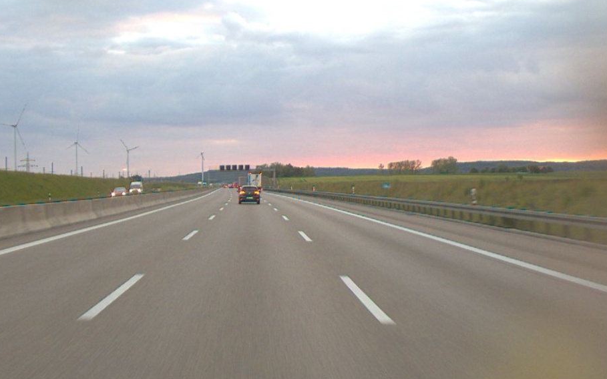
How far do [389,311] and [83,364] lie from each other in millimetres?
5033

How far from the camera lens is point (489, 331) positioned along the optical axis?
1139cm

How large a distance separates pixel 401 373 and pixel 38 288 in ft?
27.1

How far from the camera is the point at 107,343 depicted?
1031 cm

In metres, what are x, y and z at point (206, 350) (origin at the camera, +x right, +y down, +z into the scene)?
(-0.90, 1.41, 9.90)

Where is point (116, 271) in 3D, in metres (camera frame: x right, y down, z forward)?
(-3.23, 1.35, 18.52)

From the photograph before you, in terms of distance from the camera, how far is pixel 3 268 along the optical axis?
18730mm

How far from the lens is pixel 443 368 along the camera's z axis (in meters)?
9.06

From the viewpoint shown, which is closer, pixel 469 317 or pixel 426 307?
pixel 469 317

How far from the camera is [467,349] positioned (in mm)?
10162

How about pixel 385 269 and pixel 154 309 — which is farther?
pixel 385 269

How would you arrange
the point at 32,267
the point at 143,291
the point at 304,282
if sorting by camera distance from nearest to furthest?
1. the point at 143,291
2. the point at 304,282
3. the point at 32,267

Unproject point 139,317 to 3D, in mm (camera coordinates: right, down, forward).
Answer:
(-1871, 1395, 12219)

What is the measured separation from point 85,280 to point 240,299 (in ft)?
11.6

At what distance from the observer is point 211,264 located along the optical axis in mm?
20683

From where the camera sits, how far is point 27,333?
10.9 m

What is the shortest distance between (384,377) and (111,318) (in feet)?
14.8

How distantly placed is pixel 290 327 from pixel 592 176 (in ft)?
104

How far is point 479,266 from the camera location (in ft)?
66.1

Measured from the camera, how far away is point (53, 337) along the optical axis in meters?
10.7

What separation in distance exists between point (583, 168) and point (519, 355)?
32802 millimetres

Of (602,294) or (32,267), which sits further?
(32,267)

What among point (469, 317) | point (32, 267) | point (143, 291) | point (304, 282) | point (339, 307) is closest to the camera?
point (469, 317)
